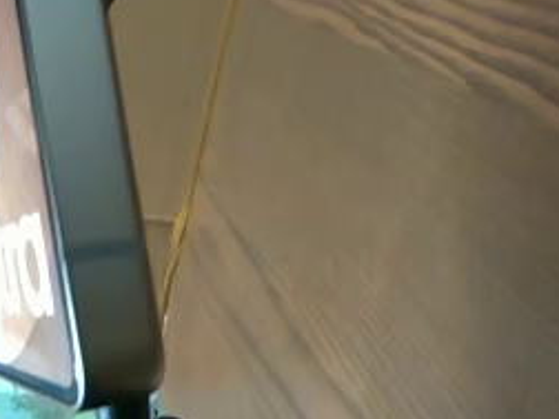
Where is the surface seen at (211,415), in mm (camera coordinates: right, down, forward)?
(-61, 184, 643)

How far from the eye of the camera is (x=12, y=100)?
0.065m

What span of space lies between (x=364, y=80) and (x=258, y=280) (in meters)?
0.192

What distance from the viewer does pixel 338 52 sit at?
0.484m

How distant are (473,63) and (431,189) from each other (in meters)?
0.062

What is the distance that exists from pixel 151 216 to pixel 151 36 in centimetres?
18.9

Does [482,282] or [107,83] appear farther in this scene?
[482,282]

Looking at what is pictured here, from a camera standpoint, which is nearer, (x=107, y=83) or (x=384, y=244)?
(x=107, y=83)

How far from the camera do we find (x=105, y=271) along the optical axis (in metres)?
0.060

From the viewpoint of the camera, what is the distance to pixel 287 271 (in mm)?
526

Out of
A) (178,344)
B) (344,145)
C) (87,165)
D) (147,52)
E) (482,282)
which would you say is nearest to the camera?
(87,165)

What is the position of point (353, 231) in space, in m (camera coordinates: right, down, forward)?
(0.041, 0.013, 0.445)

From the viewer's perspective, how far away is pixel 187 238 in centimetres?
75.4

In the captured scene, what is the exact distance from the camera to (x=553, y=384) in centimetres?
29.7

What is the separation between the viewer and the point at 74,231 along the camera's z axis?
59 mm

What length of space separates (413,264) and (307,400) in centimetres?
14.1

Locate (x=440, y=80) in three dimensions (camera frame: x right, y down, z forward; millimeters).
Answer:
(75, -63, 381)

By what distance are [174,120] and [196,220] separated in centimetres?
10.4

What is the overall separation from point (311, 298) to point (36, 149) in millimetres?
431

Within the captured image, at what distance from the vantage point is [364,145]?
44.0cm

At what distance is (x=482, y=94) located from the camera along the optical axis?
1.150 ft

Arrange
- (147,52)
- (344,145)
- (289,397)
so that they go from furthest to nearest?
(147,52)
(289,397)
(344,145)

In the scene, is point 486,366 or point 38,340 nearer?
point 38,340
